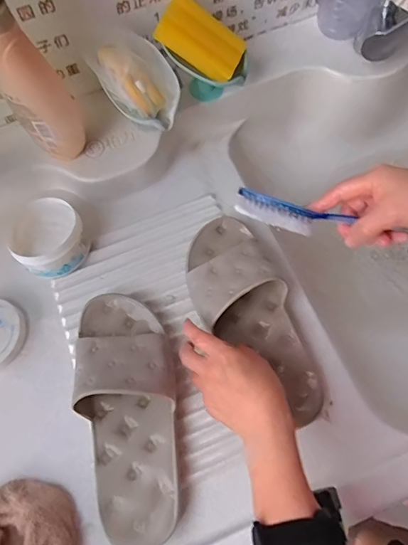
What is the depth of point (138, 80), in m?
0.521
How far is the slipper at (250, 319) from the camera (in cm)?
49.0
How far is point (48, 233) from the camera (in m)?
0.538
